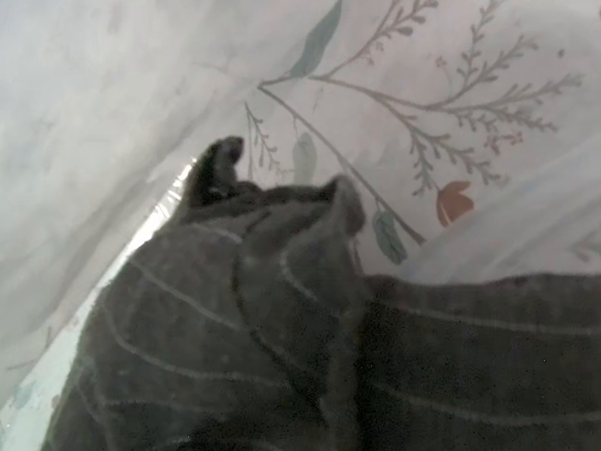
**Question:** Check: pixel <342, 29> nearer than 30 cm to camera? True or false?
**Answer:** True.

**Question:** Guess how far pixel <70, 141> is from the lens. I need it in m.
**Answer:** The camera is 0.274 m from pixel <70, 141>.

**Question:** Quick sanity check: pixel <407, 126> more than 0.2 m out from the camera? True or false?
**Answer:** False.

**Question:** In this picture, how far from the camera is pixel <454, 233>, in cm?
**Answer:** Its depth is about 11.7 cm.

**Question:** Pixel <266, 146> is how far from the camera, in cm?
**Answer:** Roughly 17.0 cm.

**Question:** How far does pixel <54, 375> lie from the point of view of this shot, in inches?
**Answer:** About 9.8 in from the camera.

